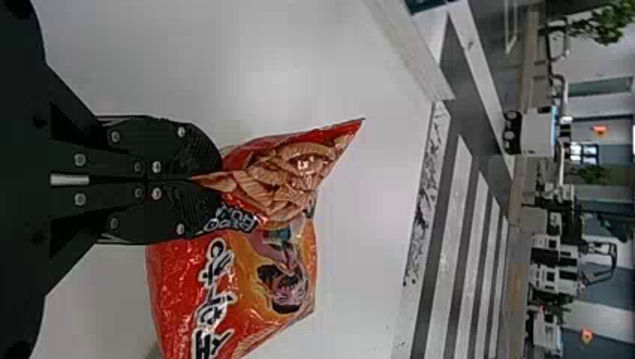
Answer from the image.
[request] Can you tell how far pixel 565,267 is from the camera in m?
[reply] 7.93 m
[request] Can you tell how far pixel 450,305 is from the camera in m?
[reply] 3.25 m
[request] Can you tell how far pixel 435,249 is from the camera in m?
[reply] 2.88 m
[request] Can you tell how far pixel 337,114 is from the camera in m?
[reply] 0.42 m
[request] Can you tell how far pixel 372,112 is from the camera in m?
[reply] 0.49 m
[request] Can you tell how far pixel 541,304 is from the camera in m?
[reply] 7.81 m
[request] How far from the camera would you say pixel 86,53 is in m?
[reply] 0.21 m
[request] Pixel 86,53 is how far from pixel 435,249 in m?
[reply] 2.99 m
